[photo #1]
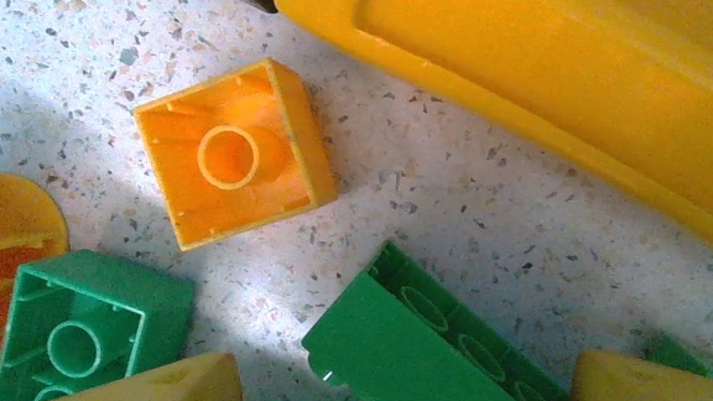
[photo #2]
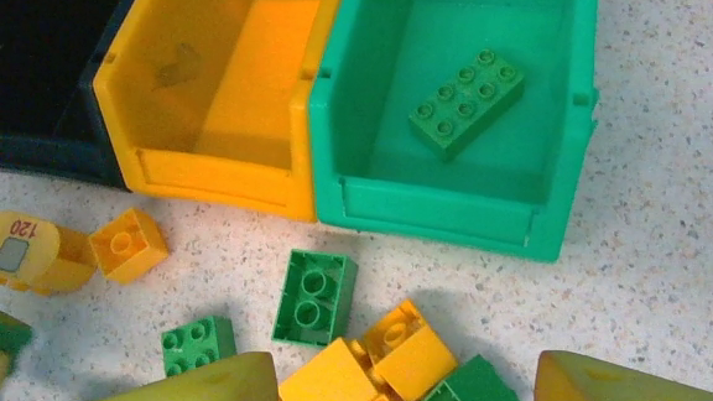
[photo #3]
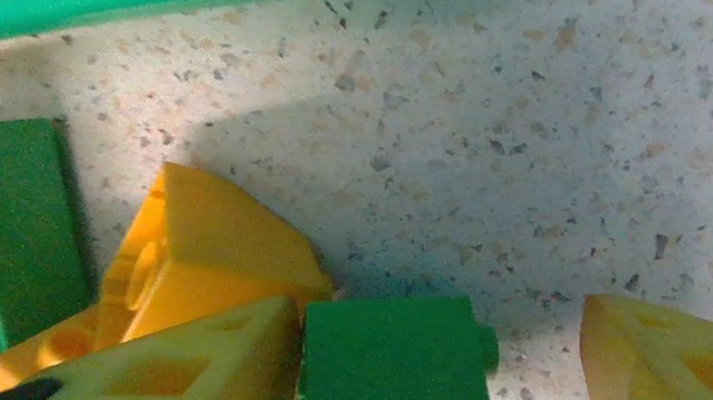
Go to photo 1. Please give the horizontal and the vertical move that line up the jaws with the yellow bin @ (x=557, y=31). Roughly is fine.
Right by 2 cm / up by 6 cm.
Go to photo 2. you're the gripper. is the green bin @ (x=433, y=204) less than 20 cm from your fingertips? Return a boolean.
True
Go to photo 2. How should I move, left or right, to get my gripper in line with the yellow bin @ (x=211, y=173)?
Left.
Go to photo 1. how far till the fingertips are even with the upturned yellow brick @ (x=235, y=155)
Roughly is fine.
3 cm.
